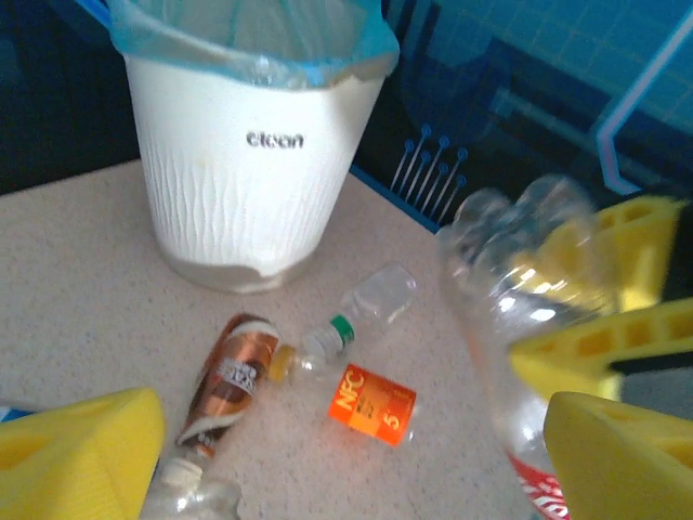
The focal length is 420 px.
### What planar move lines the claw up with the red label at (539, 486), no forward motion? Report lengths in m. No need to be exact.
Lining the jaws up with the red label at (539, 486) requires a translation of 0.09 metres right and 0.11 metres down.

### How far should I advance the hand so its fingertips are level with the red label at (539, 486)? Report lengths in m. No need to be exact.
The gripper's remaining advance to be level with the red label at (539, 486) is 0.06 metres.

